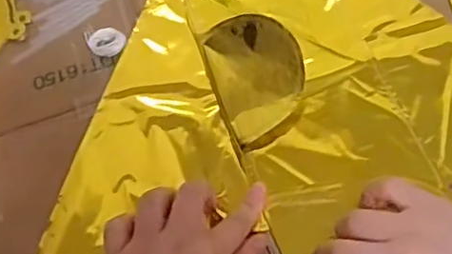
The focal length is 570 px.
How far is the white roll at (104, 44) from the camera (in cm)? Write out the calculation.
Edge pixels: (86, 41), (126, 41)
Real size ~ 3.3 cm
Size in the image = 126 - 86 = 40 px
Depth = focal length * real size / size in the image = 570 * 3.3 / 40 = 47.0 cm
